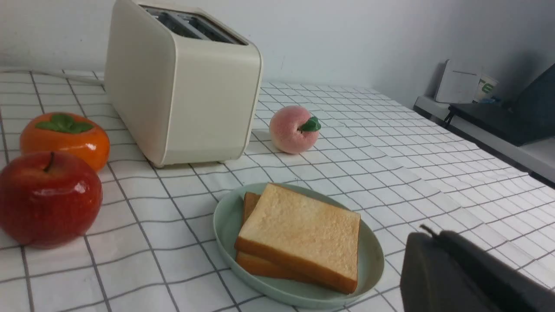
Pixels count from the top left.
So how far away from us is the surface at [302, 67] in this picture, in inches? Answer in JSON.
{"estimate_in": 38.6}

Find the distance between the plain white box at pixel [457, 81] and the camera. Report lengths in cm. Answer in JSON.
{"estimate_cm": 133.9}

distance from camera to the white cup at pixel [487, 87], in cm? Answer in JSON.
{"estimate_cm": 144.8}

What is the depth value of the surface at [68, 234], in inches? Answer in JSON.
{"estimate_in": 11.9}

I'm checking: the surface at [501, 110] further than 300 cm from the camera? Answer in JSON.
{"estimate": false}

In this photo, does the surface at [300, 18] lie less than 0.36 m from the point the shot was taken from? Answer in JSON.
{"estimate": false}

